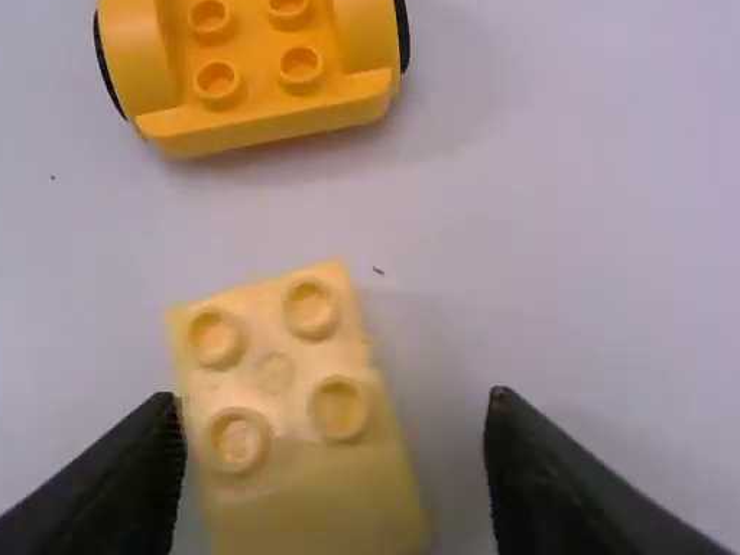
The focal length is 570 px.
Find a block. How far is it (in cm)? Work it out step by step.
Location: (311, 490)
Endpoints: (189, 455), (390, 402)
Size in the image = sqrt((390 - 189)**2 + (455 - 402)**2) = 208 px
Real size ~ 3.1 cm
Distance = focal length * real size / size in the image = 570 * 3.1 / 208 = 8.5 cm
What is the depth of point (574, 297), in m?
0.11
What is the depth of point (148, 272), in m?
0.12
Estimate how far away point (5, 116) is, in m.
0.14
